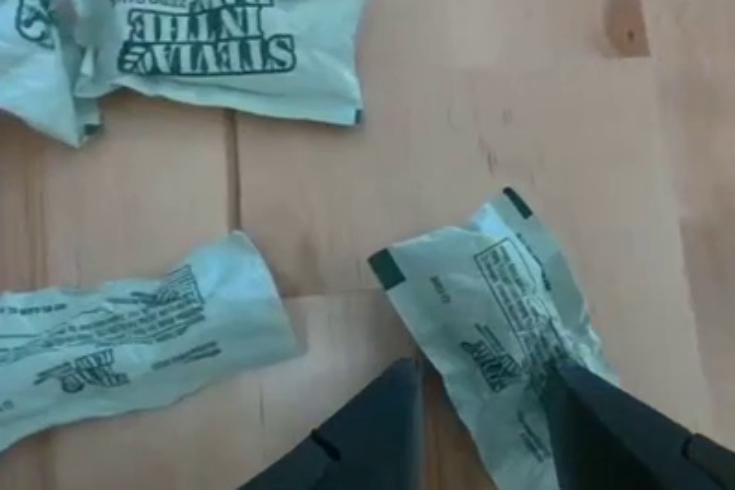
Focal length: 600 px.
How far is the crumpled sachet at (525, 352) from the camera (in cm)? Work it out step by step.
Physical size ~ 2.9 cm
Edges: (449, 396), (588, 317)
Size in pixels = sqrt((588 - 449)**2 + (396 - 317)**2) = 160 px
Distance = focal length * physical size / size in pixels = 600 * 2.9 / 160 = 10.9 cm
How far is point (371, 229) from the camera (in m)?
0.115
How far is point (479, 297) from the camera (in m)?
0.102
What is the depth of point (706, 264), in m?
0.119
